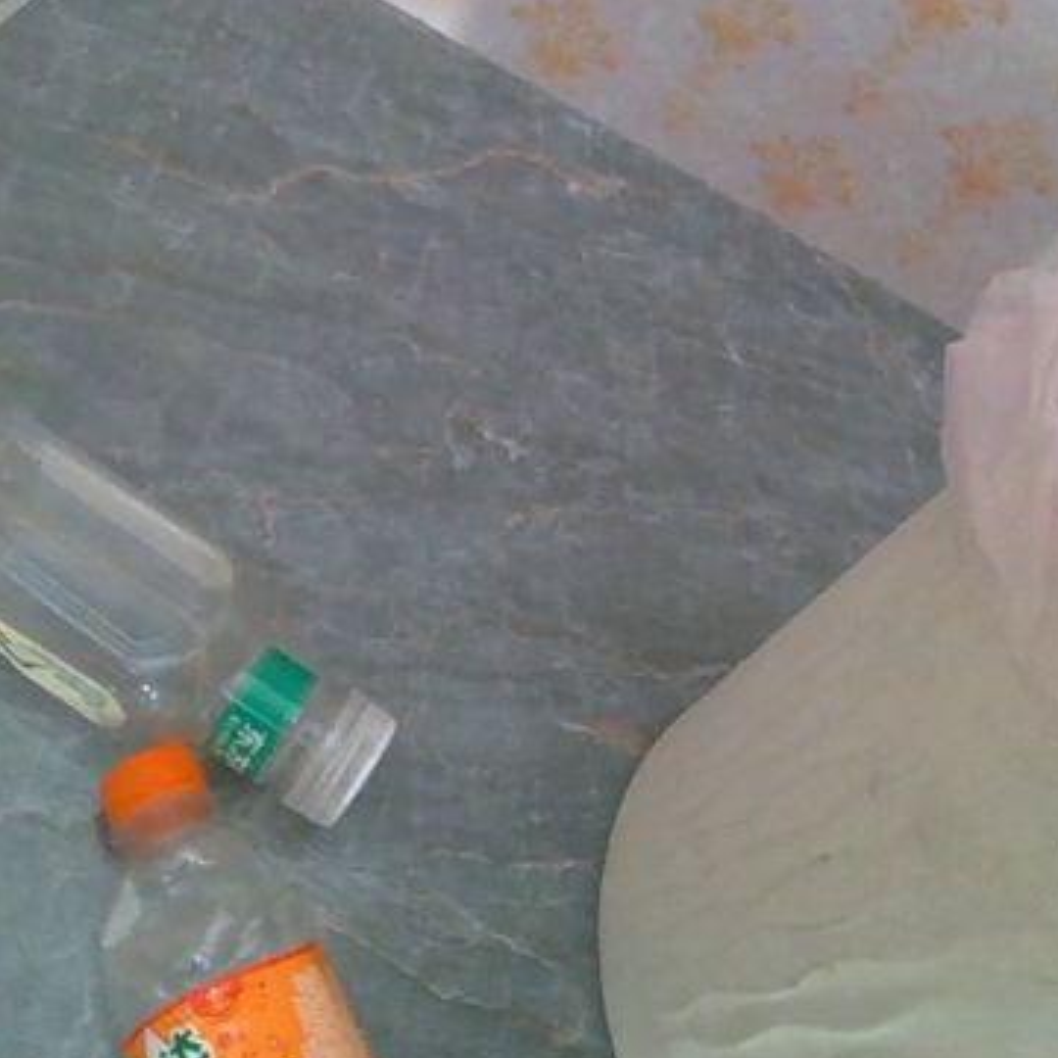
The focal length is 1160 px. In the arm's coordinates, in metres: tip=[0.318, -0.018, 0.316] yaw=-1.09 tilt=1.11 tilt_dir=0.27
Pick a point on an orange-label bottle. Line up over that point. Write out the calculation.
Orange-label bottle: at (271, 1018)
Spot straight below the gripper: below the image
Error right in the image ~ 0.031 m
Error up in the image ~ 0.011 m
Image right, in the arm's axes = (cos(yaw), sin(yaw)) = (cos(-1.09), sin(-1.09)) = (0.462, -0.887)
Image up, in the arm's axes = (-sin(yaw), cos(yaw)) = (0.887, 0.462)
Move = error right * image right + error up * image up = 0.031 * (0.462, -0.887) + 0.011 * (0.887, 0.462) = (0.024, -0.022) m
New position = tip + move = (0.318, -0.018) + (0.024, -0.022) = (0.342, -0.040) m
Length of the move = sqrt(0.024**2 + (-0.022)**2) = 0.033 m
Lined up before the move (within 0.02 m)? 0.033 >= 0.02, so no
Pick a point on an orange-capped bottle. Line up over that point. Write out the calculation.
Orange-capped bottle: at (221, 974)
Spot straight below the gripper: below the image
Error right in the image ~ 0.017 m
Error up in the image ~ 0.020 m
Image right, in the arm's axes = (cos(yaw), sin(yaw)) = (cos(-1.09), sin(-1.09)) = (0.462, -0.887)
Image up, in the arm's axes = (-sin(yaw), cos(yaw)) = (0.887, 0.462)
Move = error right * image right + error up * image up = 0.017 * (0.462, -0.887) + 0.020 * (0.887, 0.462) = (0.026, -0.006) m
New position = tip + move = (0.318, -0.018) + (0.026, -0.006) = (0.344, -0.024) m
Length of the move = sqrt(0.026**2 + (-0.006)**2) = 0.027 m
Lined up before the move (within 0.02 m)? 0.027 >= 0.02, so no
